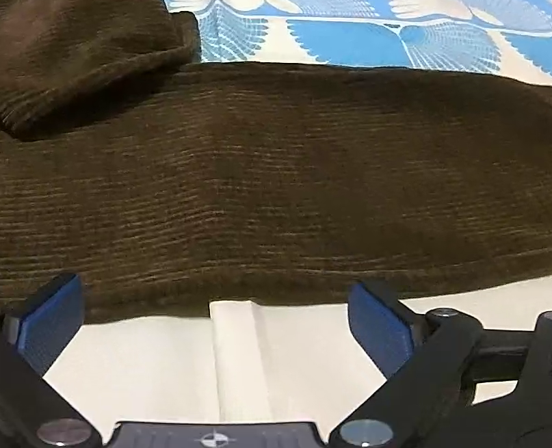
Operator: Work out how far the point at (x=442, y=293) is from the camera's viewpoint. Measure in centimetres.
Robot: Roughly 32.8 cm from the viewpoint.
Operator: For this image, is the camera closer to the point at (x=365, y=57) or not, when compared with the point at (x=477, y=170)?
Robot: nope
Operator: Depth of the point at (x=305, y=184) from the viewer? Measure in centimetres.
Robot: Maybe 37.7 cm.
Operator: At what distance from the camera does the point at (x=360, y=199) appear? Measure in centimetres.
Robot: I'd estimate 37.3 cm.
Operator: how far away is the point at (x=92, y=76) from the camera in this shot
Measure in centimetres.
Robot: Depth: 38.1 cm.
Operator: Could you estimate how far the point at (x=484, y=181) is from the camera? Measure in centimetres.
Robot: The depth is 39.9 cm.
